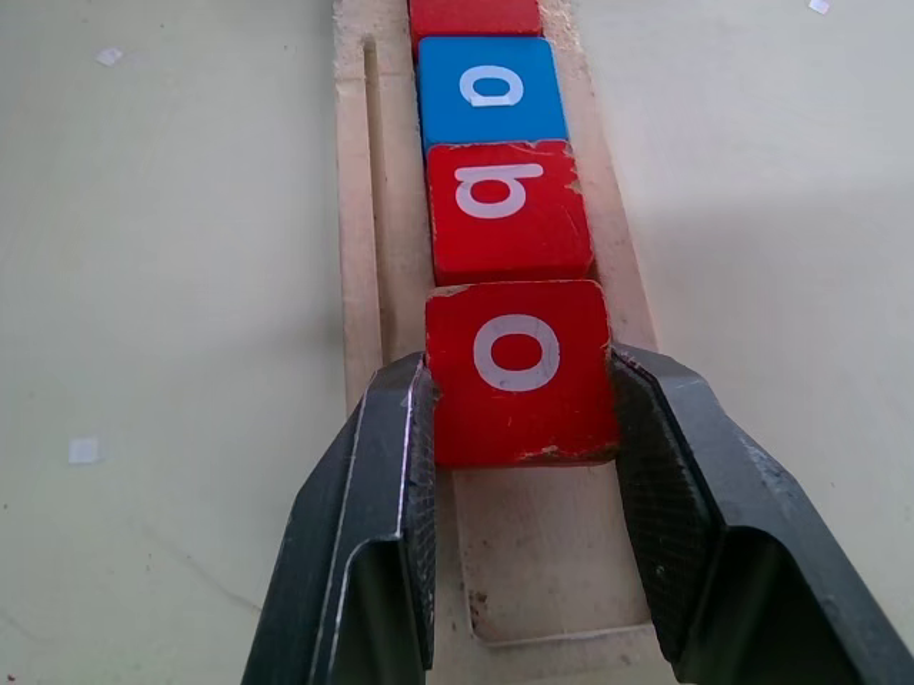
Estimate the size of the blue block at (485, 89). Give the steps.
True span ≈ 3.0 cm
Opposite edges: (420, 95), (557, 83)
Apparent span = √((557 − 420)² + (95 − 83)²) = 138 px
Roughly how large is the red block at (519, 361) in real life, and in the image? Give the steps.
True span ≈ 3.1 cm
Opposite edges: (513, 283), (528, 465)
Apparent span = √((528 − 513)² + (465 − 283)²) = 183 px
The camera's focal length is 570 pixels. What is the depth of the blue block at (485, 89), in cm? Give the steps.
Depth = focal length × true span ÷ apparent span = 570 × 3.0 ÷ 138 = 12.4 cm
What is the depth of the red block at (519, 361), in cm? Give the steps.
Depth = focal length × true span ÷ apparent span = 570 × 3.1 ÷ 183 = 9.7 cm
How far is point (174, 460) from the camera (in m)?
0.102
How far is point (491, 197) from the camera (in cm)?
11.0
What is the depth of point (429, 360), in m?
0.093
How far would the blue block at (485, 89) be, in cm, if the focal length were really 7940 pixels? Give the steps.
Depth = focal length × true span ÷ apparent span = 7940 × 3.0 ÷ 138 = 172.6 cm
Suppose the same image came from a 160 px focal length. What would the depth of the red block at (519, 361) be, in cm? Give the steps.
Depth = focal length × true span ÷ apparent span = 160 × 3.1 ÷ 183 = 2.7 cm
